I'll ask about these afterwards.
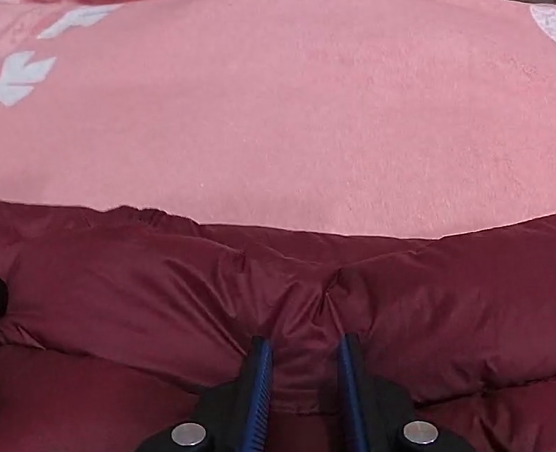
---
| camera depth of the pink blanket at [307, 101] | 28cm |
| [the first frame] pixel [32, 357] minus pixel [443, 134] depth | -13cm |
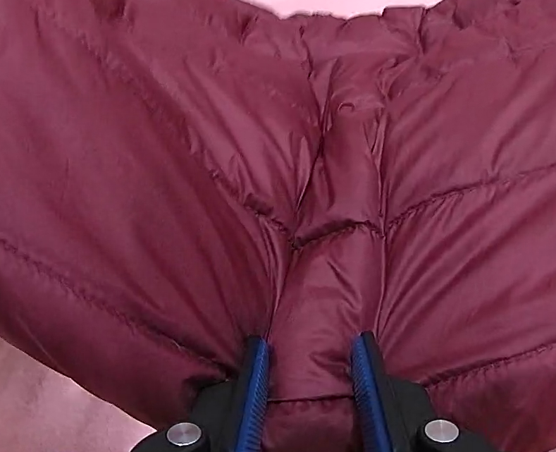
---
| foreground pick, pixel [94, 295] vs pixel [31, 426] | pixel [94, 295] |
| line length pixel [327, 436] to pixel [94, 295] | 7cm |
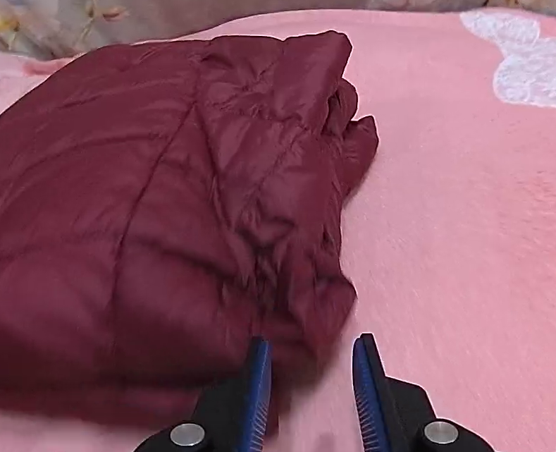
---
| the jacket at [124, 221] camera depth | 14cm |
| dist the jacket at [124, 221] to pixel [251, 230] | 4cm |
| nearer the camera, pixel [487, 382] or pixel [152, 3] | pixel [487, 382] |
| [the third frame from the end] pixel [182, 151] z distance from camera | 26cm |
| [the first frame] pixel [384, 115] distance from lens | 27cm |
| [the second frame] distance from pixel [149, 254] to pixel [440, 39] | 19cm |
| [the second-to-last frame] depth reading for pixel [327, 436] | 11cm |
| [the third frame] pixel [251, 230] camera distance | 15cm |
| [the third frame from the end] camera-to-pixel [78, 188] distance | 25cm |
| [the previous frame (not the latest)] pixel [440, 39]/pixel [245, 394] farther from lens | pixel [440, 39] |
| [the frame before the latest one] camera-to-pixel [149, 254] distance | 11cm |
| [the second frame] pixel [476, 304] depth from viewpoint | 11cm |
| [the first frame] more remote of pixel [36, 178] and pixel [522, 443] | pixel [36, 178] |
